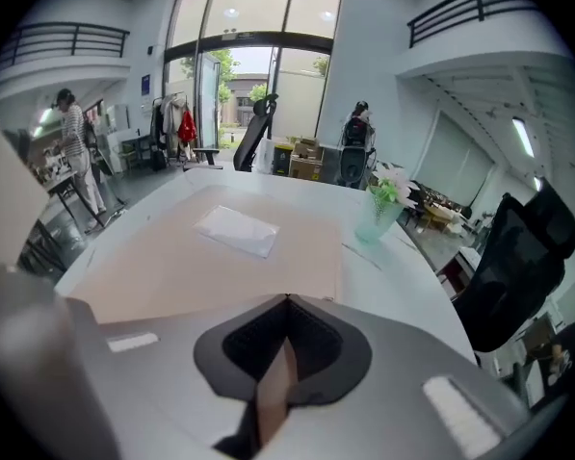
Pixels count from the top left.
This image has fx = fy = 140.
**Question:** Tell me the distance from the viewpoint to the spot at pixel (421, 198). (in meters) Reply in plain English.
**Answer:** It's about 2.12 m away.

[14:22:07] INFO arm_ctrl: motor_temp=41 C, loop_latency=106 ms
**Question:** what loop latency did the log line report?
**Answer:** 106 ms

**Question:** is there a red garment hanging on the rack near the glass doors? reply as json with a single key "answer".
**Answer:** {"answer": "yes"}

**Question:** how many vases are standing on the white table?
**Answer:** there is one vase on the table.

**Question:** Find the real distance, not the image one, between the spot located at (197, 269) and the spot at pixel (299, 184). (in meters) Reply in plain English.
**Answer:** approx 0.39 m

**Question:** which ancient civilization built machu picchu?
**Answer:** the inca

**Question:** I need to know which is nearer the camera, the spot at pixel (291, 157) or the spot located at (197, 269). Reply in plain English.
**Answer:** Going with the spot located at (197, 269).

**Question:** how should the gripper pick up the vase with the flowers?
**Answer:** grip the vase body gently and keep it upright

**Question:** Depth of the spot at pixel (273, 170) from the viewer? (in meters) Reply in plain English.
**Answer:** About 2.70 m.

